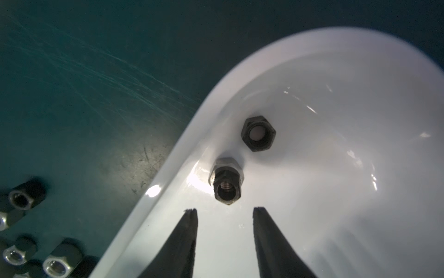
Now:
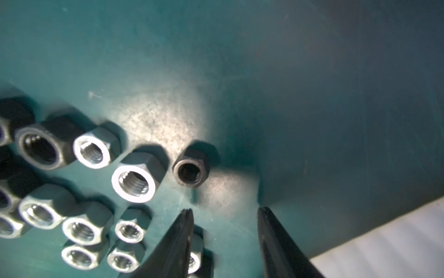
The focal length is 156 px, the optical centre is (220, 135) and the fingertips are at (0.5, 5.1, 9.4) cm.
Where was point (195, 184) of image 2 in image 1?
[27, 208]
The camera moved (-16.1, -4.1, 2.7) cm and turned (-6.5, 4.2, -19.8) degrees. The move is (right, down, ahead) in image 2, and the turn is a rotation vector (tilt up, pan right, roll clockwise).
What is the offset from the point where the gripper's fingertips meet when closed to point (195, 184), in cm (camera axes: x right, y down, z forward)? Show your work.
Match in image 1: (27, 208)
Lens distortion: small
Without the rotation = (27, 208) rotated by (6.5, -4.2, 19.8) degrees = (-12, 118)
Disparity in x = -12 - 195 = -207 px
Pixels from centre = -12 - 220 = -232 px
Depth = (focal length * move right - pixels from centre * move ahead) / disparity = (156 * (-16.1) - (-232) * 2.7) / (-207) = (-2511.6 - (-626.4)) / (-207) = -1885.2 / (-207) = 9.1 cm
Right of the camera ~ -1.5 cm
Down from the camera ~ 2.7 cm
Offset = (right, down, depth) - fingertips = (-1.5, 2.7, 9.1) - (0.5, 5.1, 9.4) = (-2.0, -2.4, -0.3) cm
If I closed now, would that point be between the fingertips? no
